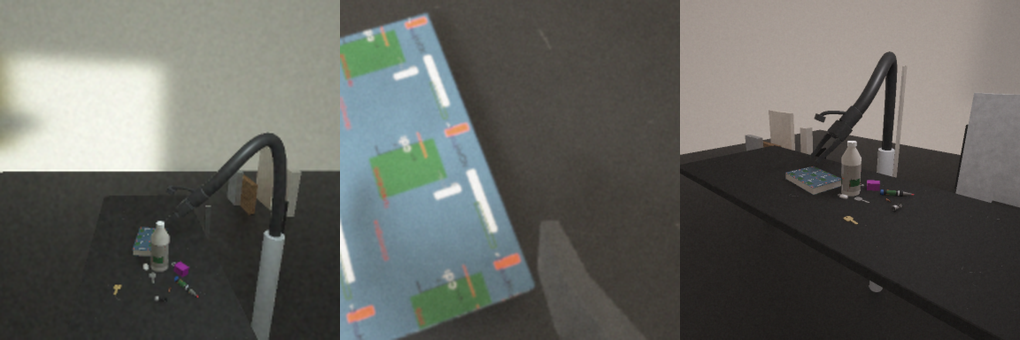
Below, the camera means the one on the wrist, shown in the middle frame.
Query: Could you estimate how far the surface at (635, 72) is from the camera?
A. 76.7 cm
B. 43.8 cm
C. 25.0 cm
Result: C
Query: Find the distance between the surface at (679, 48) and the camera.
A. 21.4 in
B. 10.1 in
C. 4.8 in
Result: B
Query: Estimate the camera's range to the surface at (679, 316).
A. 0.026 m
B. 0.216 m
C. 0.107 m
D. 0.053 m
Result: B
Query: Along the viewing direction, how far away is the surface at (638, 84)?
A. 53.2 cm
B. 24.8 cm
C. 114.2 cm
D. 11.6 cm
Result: B
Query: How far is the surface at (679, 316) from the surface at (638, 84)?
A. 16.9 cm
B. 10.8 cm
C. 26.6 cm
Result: B
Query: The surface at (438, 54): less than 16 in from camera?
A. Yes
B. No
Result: A
